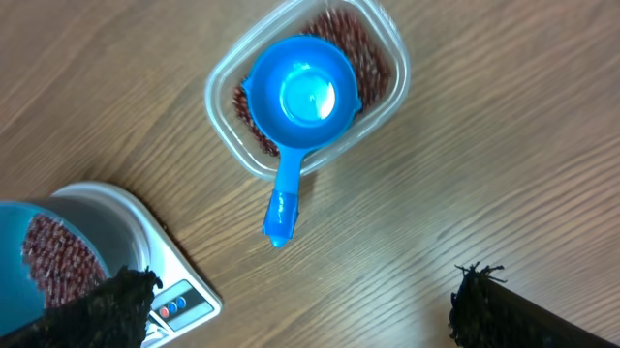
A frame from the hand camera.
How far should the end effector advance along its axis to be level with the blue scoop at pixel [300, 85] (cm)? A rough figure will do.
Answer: 21 cm.
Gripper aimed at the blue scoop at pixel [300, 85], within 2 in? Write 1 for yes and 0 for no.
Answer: 1
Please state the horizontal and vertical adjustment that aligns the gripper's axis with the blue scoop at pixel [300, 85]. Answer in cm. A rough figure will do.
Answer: 1 cm left and 3 cm up.
